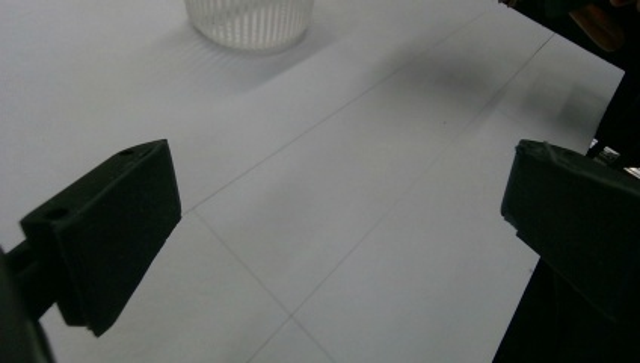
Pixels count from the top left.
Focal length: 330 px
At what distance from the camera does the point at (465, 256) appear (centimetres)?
24.0 cm
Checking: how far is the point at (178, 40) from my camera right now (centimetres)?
30.1 cm
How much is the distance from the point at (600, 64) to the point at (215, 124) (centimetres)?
54.6 cm
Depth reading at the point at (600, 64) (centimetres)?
47.0 cm
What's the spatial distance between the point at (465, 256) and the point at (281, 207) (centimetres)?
13.9 cm
